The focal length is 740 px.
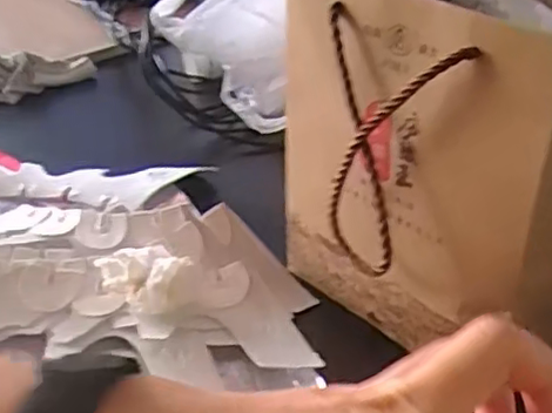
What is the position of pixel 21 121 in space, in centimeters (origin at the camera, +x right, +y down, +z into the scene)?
(-23.9, -8.1, 70.9)

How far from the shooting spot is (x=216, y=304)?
46.6cm

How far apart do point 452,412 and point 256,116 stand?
0.462m

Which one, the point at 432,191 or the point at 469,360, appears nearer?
the point at 469,360

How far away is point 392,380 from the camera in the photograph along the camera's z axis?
9.35 inches

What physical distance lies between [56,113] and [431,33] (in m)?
0.478

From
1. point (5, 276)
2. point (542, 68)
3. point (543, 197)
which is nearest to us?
point (542, 68)

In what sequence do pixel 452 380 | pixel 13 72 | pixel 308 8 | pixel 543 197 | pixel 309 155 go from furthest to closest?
1. pixel 13 72
2. pixel 309 155
3. pixel 308 8
4. pixel 543 197
5. pixel 452 380

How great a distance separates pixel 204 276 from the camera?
472 mm

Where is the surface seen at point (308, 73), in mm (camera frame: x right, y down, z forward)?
(18, -74, 405)

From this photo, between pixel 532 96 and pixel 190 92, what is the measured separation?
44.9cm

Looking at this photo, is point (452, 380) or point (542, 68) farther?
point (542, 68)

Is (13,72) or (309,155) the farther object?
(13,72)

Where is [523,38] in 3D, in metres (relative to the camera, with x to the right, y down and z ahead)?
(0.104, -0.071, 0.301)

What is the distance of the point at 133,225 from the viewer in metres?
0.499

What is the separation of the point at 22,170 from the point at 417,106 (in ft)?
1.272

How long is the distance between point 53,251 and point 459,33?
30.2 centimetres

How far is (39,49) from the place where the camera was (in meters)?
0.746

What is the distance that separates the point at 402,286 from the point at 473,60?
5.93 inches

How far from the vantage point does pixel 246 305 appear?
1.548 ft

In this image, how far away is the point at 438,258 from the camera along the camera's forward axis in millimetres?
395

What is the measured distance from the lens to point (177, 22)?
0.664 m

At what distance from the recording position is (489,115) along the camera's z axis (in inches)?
12.83
